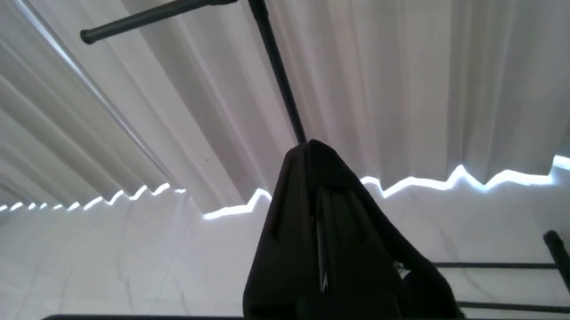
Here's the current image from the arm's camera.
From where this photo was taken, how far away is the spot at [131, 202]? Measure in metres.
1.88m
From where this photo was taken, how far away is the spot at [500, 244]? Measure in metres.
1.12m
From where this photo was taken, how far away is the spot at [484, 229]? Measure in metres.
1.16m
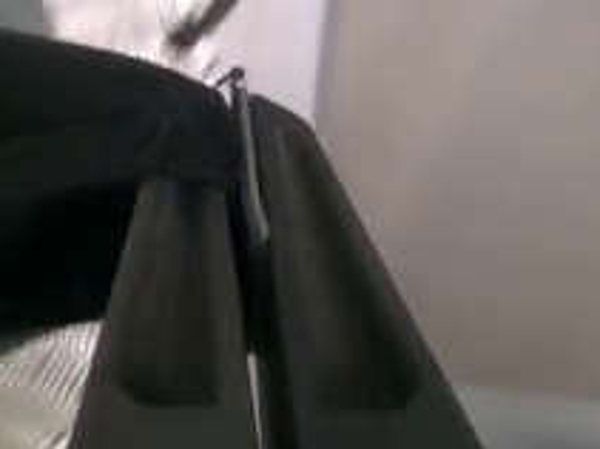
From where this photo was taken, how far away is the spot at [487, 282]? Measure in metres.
1.09m
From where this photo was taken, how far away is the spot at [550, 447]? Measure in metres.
1.01m
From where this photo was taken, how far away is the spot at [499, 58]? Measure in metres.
1.15m
